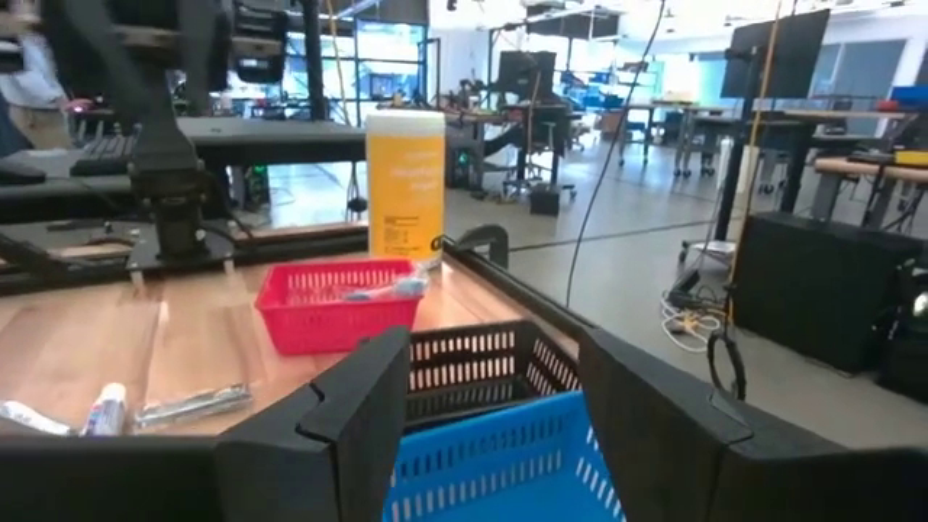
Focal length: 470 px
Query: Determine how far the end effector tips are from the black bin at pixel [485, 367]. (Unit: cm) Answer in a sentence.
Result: From the end effector fingertips to the black bin at pixel [485, 367] it is 31.4 cm.
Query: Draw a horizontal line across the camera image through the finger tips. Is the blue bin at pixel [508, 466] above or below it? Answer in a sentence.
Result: The blue bin at pixel [508, 466] appears below the finger tips in the camera image.
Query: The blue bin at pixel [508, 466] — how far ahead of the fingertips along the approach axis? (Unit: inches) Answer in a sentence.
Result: In the gripper's forward direction, the gap from the tips to the blue bin at pixel [508, 466] measures 5.2 in.
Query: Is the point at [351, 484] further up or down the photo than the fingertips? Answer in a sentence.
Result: The point at [351, 484] is further down in the photo.
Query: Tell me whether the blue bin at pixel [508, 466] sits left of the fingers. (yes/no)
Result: no
